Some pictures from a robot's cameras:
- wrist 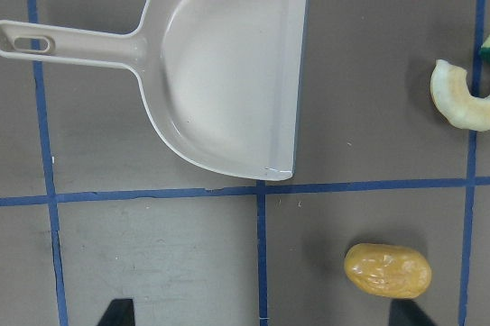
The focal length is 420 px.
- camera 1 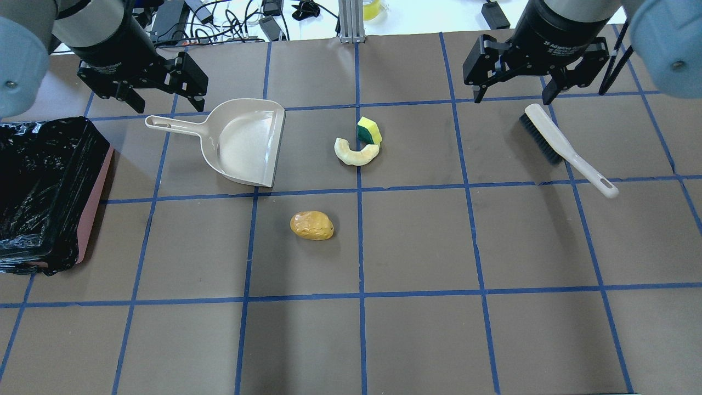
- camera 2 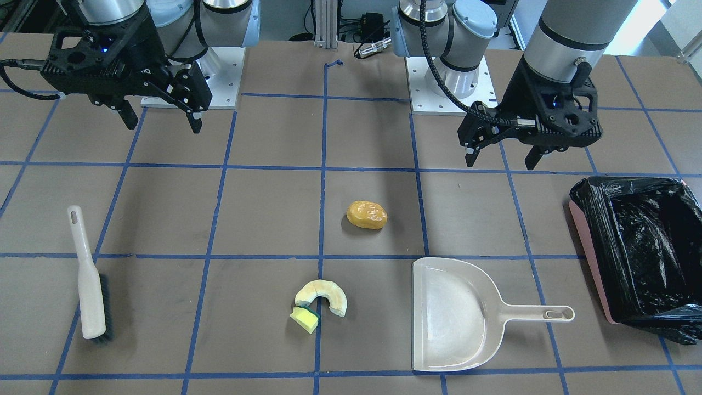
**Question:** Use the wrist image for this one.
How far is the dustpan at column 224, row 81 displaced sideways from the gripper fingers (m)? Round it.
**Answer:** 0.03 left

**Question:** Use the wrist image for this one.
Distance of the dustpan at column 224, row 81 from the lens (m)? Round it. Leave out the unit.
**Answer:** 0.45

